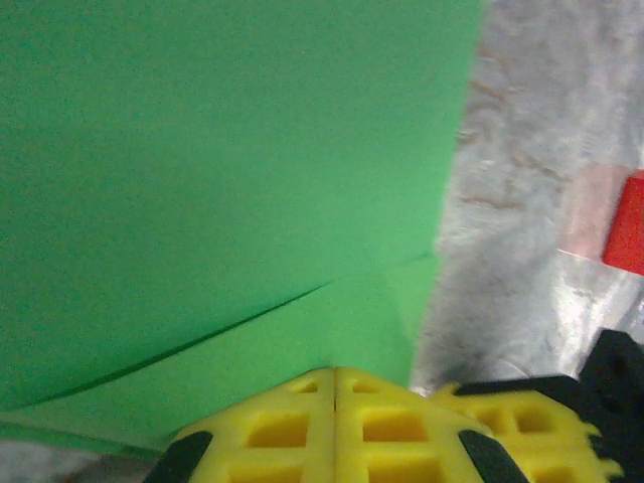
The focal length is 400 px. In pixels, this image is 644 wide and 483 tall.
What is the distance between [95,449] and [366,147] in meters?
0.07

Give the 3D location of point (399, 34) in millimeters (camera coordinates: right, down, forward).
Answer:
(14, -41, 78)

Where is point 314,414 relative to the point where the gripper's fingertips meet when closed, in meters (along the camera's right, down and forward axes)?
(-0.003, -0.005, -0.024)

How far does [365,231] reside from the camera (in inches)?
3.53

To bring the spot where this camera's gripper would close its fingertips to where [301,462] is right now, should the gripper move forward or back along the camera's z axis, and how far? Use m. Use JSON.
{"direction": "back", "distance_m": 0.036}

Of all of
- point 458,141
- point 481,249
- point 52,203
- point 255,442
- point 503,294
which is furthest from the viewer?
point 503,294

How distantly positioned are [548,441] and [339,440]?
0.08 m

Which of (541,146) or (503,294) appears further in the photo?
(503,294)

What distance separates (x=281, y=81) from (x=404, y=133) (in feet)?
0.11

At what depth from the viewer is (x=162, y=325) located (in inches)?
2.50

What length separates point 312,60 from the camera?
66 mm

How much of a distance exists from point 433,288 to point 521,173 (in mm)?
55

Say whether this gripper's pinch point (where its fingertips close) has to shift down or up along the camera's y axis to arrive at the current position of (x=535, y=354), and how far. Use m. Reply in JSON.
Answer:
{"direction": "down", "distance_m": 0.031}

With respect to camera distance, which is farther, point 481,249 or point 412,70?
point 481,249

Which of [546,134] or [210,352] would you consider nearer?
[210,352]

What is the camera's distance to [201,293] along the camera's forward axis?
0.217 ft

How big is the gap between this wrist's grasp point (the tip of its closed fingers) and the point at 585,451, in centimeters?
6.8

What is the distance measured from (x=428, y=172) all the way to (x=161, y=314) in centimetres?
6.9

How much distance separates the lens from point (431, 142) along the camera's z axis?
3.77 inches

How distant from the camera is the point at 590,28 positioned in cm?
13.7

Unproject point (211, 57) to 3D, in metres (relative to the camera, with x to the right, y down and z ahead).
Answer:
(-0.016, -0.026, 0.055)

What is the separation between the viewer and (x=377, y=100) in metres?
0.08

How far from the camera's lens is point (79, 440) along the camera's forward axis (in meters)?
0.06

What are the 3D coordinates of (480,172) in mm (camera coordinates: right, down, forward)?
(46, -21, 117)

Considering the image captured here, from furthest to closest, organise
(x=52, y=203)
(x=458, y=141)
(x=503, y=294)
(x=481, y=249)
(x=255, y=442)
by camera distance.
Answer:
(x=503, y=294) > (x=481, y=249) > (x=458, y=141) > (x=255, y=442) > (x=52, y=203)

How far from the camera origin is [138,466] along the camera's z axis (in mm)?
69

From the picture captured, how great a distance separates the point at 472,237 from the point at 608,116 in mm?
114
